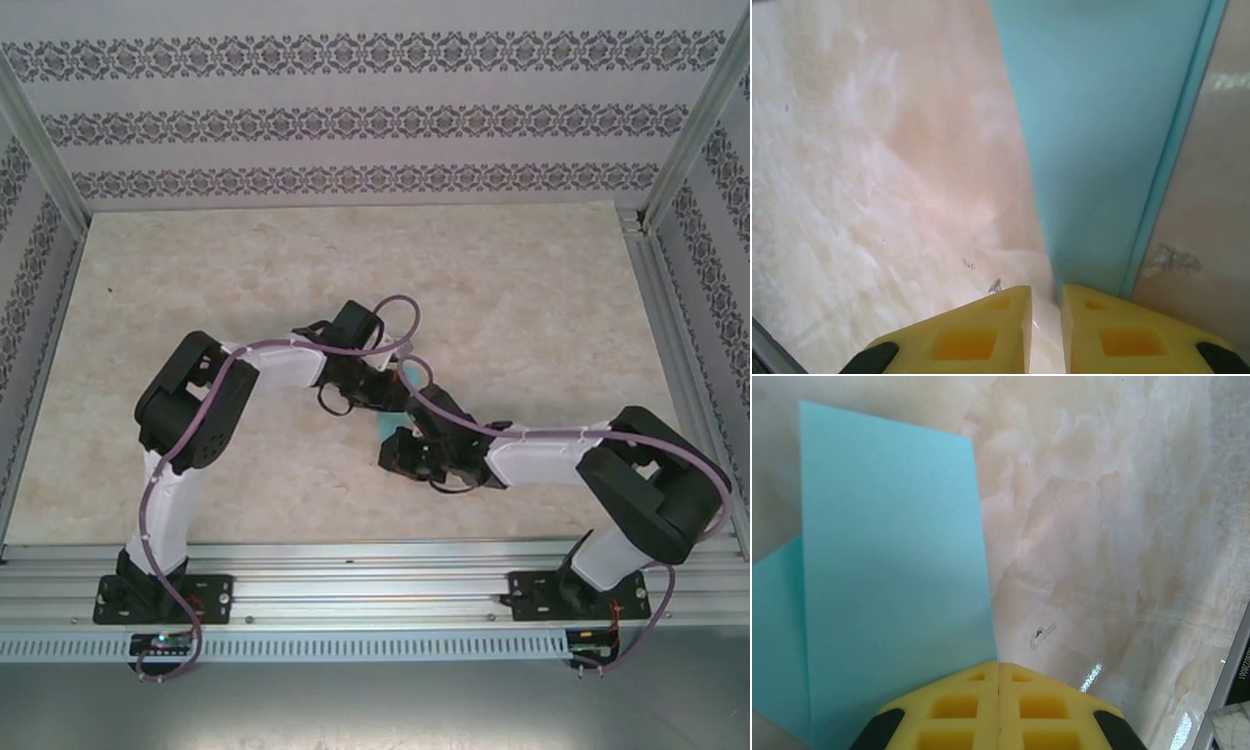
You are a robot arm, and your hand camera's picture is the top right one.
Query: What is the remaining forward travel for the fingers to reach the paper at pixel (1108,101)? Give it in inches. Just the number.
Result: 0.3
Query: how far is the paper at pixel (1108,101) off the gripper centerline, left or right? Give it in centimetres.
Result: right 1.2
